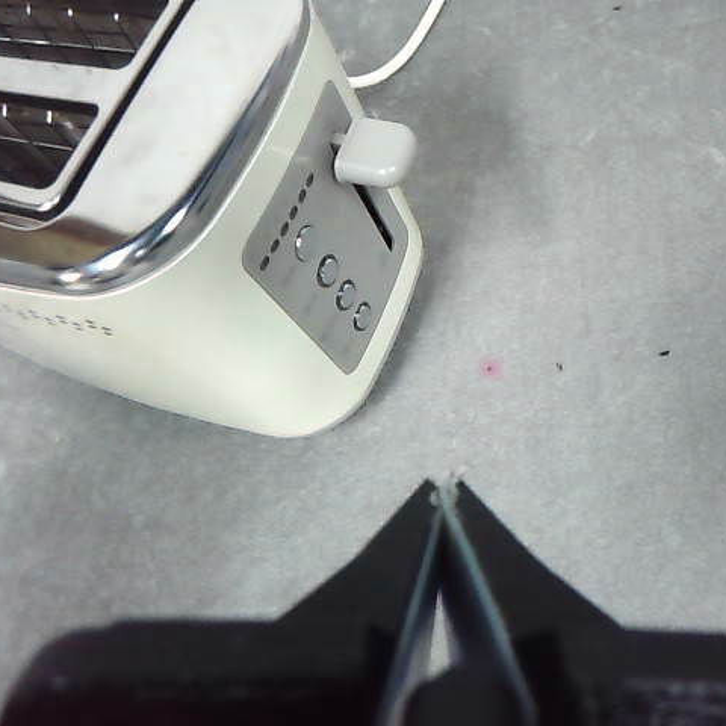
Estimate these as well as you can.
Question: Report the depth value at the toaster seen at (x=192, y=241).
Answer: About 21.7 cm

Question: Is the button seen at (x=327, y=273) right of the gripper or left of it?
Answer: Left

Question: The gripper must shift which way to line up with the toaster seen at (x=192, y=241), left or right?
Answer: Left

Question: quick one: wrist camera frame, up or down for the fingers to point at the toaster seen at (x=192, y=241)
Answer: Up

Question: Along the approach direction, how far must the gripper still advance to reach the button seen at (x=327, y=273)?
Answer: About 16.1 cm

